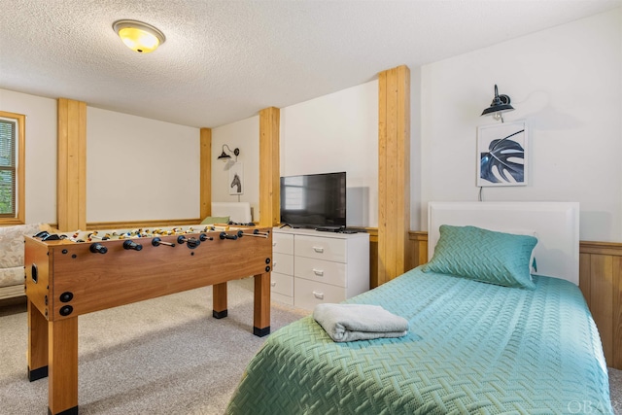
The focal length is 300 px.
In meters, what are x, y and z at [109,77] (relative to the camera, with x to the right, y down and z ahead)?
(-2.16, -1.39, 3.20)

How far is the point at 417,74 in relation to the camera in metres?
3.03

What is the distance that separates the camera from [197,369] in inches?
81.7

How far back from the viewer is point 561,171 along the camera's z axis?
2293 mm

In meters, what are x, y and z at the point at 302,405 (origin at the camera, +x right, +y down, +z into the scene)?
(-0.03, 0.69, 1.05)

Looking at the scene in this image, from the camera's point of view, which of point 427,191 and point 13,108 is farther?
point 13,108

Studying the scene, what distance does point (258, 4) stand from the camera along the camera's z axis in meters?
2.04

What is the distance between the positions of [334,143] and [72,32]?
2.60 m

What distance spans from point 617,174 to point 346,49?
2237 millimetres

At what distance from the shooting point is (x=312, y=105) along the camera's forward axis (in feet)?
12.9

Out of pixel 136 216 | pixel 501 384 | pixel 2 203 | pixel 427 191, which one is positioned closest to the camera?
pixel 501 384

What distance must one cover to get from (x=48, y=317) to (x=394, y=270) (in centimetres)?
261

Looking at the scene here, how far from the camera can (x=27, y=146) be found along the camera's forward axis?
374cm

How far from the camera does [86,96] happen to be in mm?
3805

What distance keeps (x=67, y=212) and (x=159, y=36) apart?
289cm

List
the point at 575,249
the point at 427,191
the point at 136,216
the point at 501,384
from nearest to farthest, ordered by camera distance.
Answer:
the point at 501,384
the point at 575,249
the point at 427,191
the point at 136,216

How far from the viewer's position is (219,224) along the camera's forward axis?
2984mm

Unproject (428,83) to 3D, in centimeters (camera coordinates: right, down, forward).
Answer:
(116, -123, 296)

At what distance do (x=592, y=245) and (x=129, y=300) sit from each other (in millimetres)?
3156

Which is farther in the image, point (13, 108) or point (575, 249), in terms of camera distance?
point (13, 108)

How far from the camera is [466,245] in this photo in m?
2.21

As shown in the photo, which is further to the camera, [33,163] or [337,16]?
[33,163]

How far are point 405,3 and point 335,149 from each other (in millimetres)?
1820
